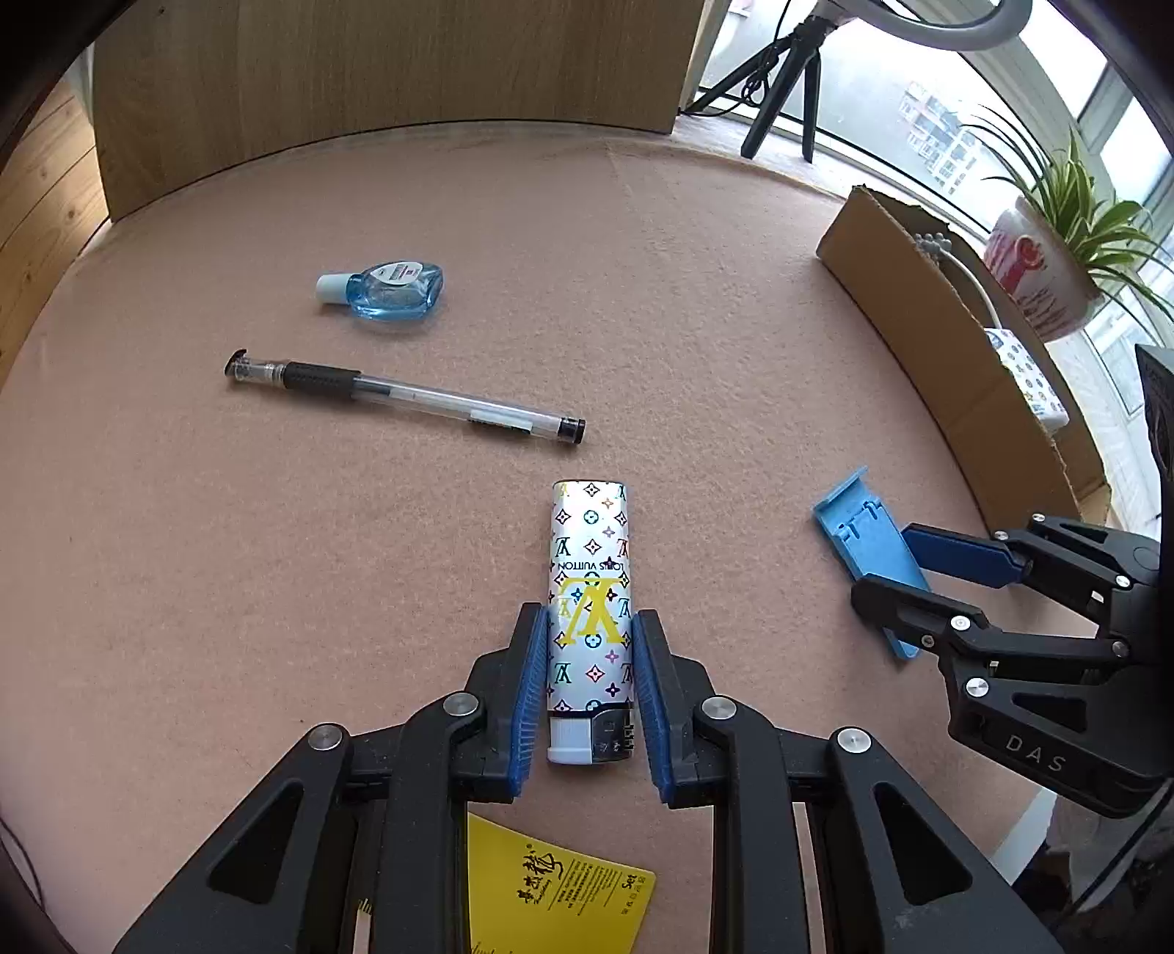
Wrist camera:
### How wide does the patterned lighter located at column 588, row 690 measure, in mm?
21 millimeters

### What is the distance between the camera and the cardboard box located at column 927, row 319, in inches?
7.3 inches

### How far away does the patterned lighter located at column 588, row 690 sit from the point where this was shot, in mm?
107 millimeters

